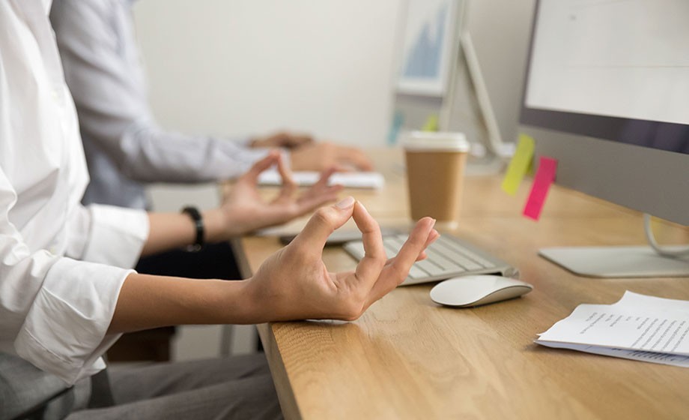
<question>Is the pink sticky note at pixel (541, 187) farther from the camera than the white computer mouse at pixel (478, 290)?
A) No
B) Yes</question>
<answer>B</answer>
<question>Is point (123, 135) farther from the camera than the white computer keyboard at pixel (442, 259)?
A) Yes
B) No</question>
<answer>A</answer>
<question>Is the disposable coffee cup at pixel (435, 175) farther from the camera than the white shirt cuff at pixel (71, 319)?
A) No
B) Yes</question>
<answer>B</answer>
<question>Is the coffee cup lid at pixel (435, 142) farther from the camera than point (122, 313)?
A) Yes
B) No</question>
<answer>A</answer>
<question>What depth would a depth sensor at the camera report for point (28, 160)?
A) 79.1 centimeters
B) 112.4 centimeters</question>
<answer>B</answer>
<question>I'd like to know the distance between the pink sticky note at pixel (541, 187) and the disposable coffee cup at pixel (435, 175).
A) 15.5 centimeters
B) 28.4 centimeters</question>
<answer>A</answer>
